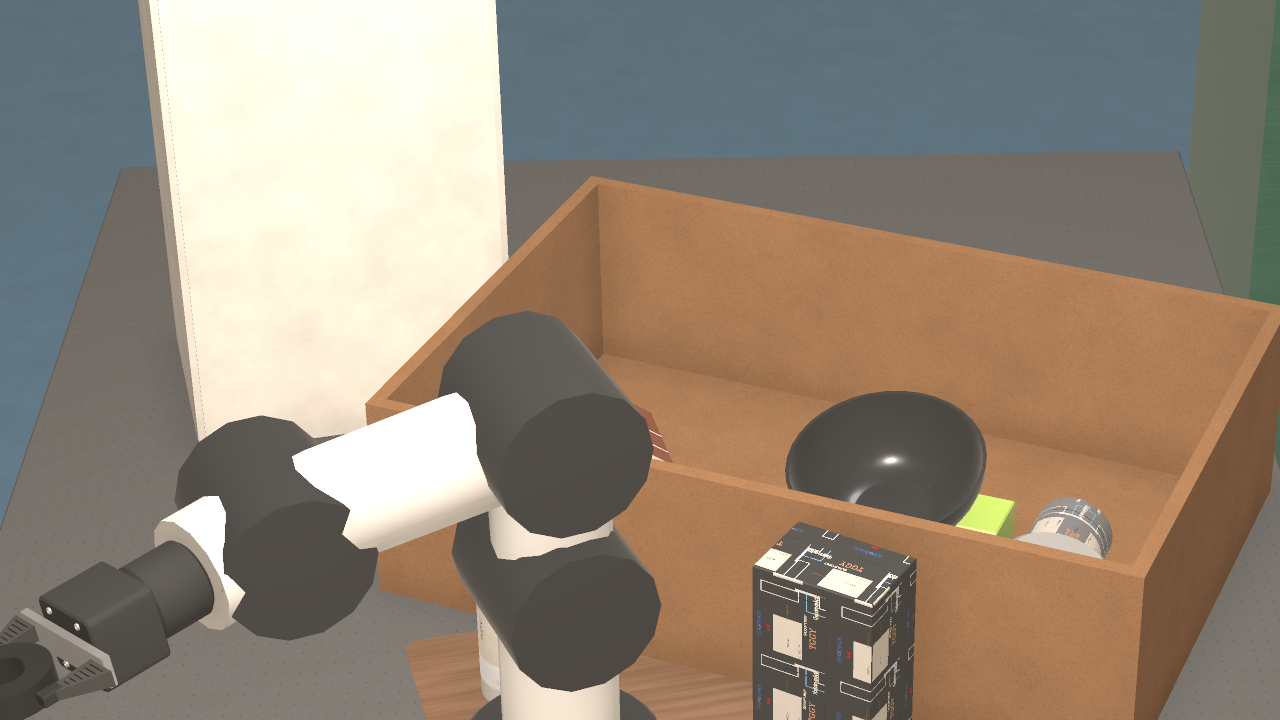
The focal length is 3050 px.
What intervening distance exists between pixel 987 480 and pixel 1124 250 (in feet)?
1.385

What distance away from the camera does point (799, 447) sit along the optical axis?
2380mm

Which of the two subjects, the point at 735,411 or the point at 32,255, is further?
the point at 32,255

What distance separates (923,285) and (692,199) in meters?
0.210

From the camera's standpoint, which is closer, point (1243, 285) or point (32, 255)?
point (1243, 285)

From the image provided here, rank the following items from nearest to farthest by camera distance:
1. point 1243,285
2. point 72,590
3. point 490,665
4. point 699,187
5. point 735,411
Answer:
point 72,590
point 490,665
point 735,411
point 699,187
point 1243,285

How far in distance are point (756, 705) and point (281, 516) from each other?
0.391 m

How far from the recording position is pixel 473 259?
2.514 metres

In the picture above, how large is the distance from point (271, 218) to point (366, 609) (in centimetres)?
33.4

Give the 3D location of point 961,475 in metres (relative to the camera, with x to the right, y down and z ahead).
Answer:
(0.250, 0.090, 2.374)

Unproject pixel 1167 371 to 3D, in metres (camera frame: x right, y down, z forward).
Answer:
(0.421, 0.009, 2.437)

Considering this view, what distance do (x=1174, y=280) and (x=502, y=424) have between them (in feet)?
3.266

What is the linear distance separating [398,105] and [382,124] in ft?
0.067

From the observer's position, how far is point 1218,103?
3.532 metres

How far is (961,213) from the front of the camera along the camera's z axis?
288.3 centimetres

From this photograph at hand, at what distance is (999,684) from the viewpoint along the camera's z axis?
2.161 m

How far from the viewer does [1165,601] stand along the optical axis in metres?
2.149

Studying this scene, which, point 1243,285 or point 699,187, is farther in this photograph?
point 1243,285

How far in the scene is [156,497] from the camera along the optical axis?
249.0cm

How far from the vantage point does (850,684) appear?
210.8 centimetres

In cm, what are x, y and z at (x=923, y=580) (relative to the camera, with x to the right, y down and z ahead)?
(19.9, 15.5, 214.5)

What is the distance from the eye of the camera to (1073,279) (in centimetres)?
243.3

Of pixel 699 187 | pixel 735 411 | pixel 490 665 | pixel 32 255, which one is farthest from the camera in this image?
pixel 32 255
